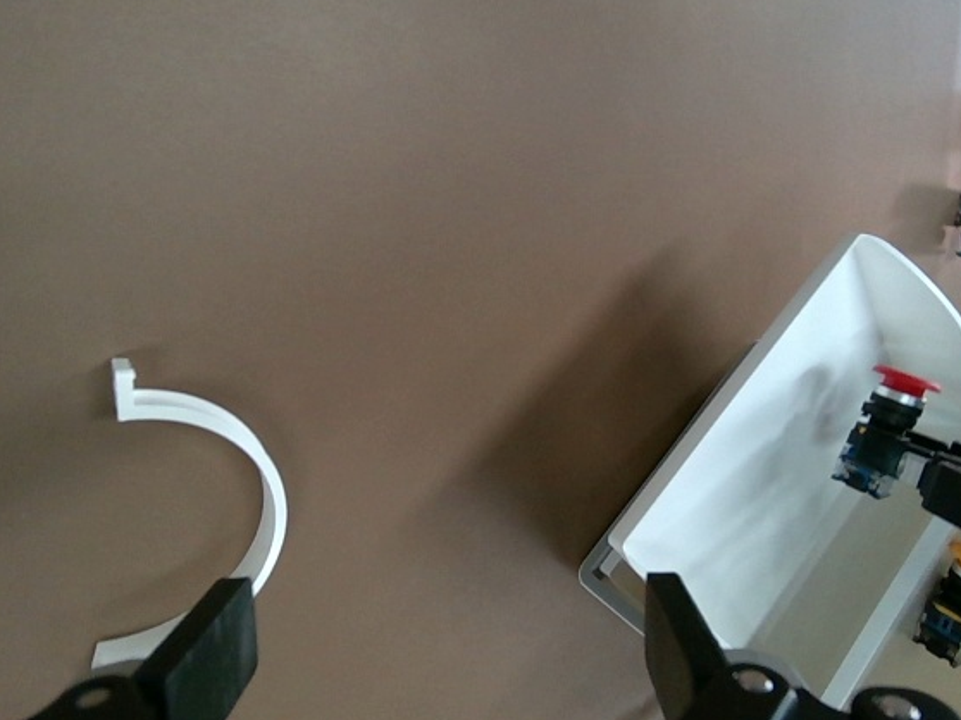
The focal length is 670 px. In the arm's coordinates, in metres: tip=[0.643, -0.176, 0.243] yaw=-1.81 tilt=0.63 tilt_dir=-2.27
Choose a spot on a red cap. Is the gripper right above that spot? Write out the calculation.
Red cap: at (898, 381)
Where the gripper would land: (223, 322)
Offset right in the image: about 0.398 m
Offset up in the image: about -0.077 m
Image right, in the arm's axes = (cos(yaw), sin(yaw)) = (cos(-1.81), sin(-1.81)) = (-0.237, -0.972)
Image up, in the arm's axes = (-sin(yaw), cos(yaw)) = (0.972, -0.237)
Move = offset right * image right + offset up * image up = 0.398 * (-0.237, -0.972) + (-0.077) * (0.972, -0.237) = (-0.169, -0.369) m
Goal = tip + move = (0.643, -0.176) + (-0.169, -0.369) = (0.474, -0.545) m
Length of the move = sqrt((-0.169)^2 + (-0.369)^2) = 0.406 m
Lined up (within 0.02 m)? 0.406 >= 0.02, so no
